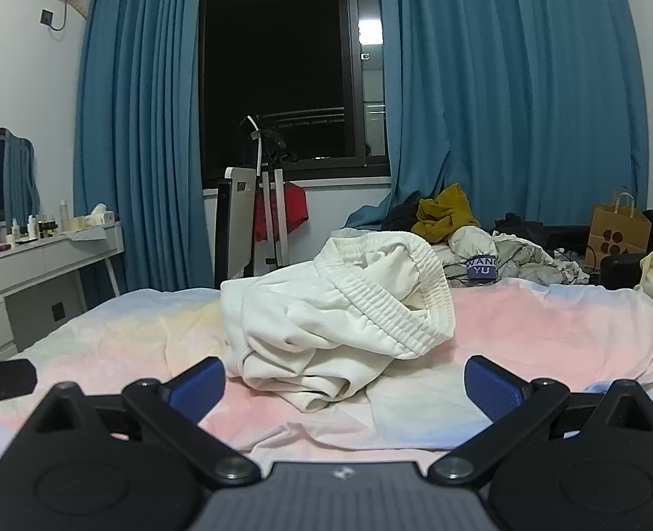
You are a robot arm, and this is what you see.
(1) Order point (69,49) and the paper bag at pixel (618,235) by distance to the camera: which is closest?
Solution: The paper bag at pixel (618,235).
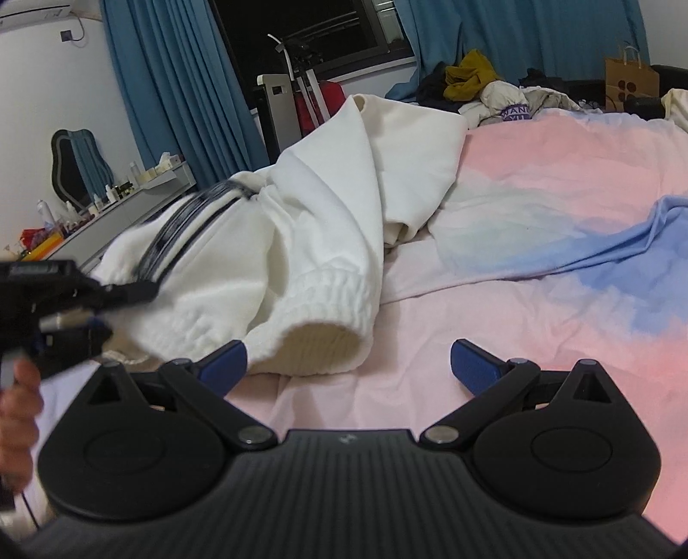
(2) Order point (586,339) and point (246,405) by distance to the camera: which is closest?
Solution: Point (586,339).
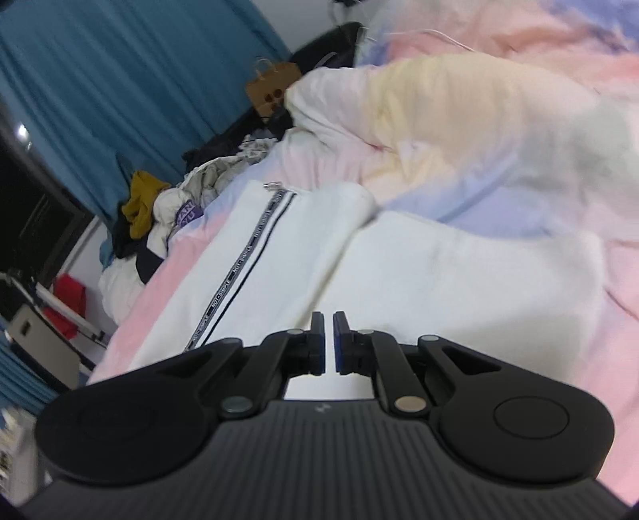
(3) Order the pastel duvet at pixel (479,120) and point (362,104) by distance to the camera: which is closest?
Solution: The pastel duvet at pixel (479,120).
